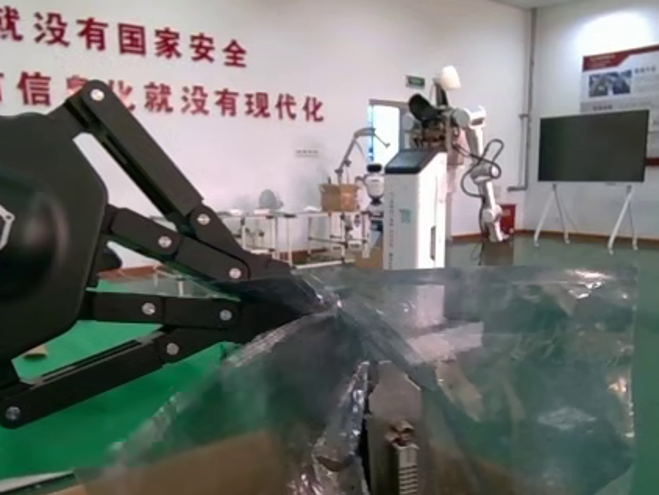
The estimated depth of the dark graphics card near [402, 466] from the camera is 0.5 ft.
The range from the camera to point [556, 125] is 23.1 ft.
Point [291, 341] sits 0.6 ft from the camera.
The nearer to the camera, of point [552, 181] and point [113, 470], is point [113, 470].
The dark graphics card near [402, 466] lies at a distance from point [556, 125] of about 24.6 ft.
The estimated depth of point [361, 161] from the camera is 21.4 ft.
distance from point [361, 161] to point [380, 85] is roughly 2.9 ft
